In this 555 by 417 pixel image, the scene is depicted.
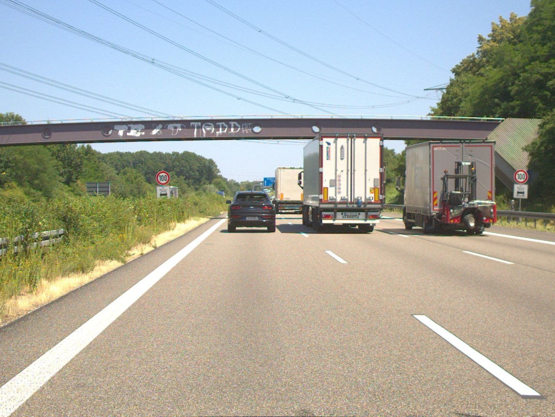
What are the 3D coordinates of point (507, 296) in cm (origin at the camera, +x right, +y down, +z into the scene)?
(344, 131, 1780)

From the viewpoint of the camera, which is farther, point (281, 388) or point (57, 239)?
point (57, 239)

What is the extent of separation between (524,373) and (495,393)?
4.06ft

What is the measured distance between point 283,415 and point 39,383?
7.58 ft

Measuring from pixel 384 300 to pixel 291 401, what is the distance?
28.2ft

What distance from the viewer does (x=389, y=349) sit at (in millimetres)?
11661

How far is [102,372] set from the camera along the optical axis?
10.2 metres

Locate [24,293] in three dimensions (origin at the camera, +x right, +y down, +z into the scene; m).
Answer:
(-3.58, 1.19, 16.76)

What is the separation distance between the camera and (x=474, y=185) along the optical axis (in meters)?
45.4

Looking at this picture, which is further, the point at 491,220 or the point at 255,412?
the point at 491,220

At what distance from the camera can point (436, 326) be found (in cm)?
1368

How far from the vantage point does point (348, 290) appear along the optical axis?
62.3ft

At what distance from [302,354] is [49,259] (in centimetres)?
1052

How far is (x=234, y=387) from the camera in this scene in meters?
9.29

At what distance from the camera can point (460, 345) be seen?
11918mm

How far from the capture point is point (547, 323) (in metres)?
14.1

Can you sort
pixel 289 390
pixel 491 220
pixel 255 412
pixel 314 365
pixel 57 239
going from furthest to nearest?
1. pixel 491 220
2. pixel 57 239
3. pixel 314 365
4. pixel 289 390
5. pixel 255 412

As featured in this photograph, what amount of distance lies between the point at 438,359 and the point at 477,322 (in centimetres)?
335

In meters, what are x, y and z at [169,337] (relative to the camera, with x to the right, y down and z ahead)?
(-1.13, 1.34, 12.47)

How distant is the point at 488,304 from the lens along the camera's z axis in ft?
54.1

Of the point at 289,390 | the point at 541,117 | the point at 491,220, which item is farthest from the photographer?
the point at 541,117

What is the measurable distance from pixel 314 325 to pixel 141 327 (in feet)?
6.58

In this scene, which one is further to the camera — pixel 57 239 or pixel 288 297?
pixel 57 239
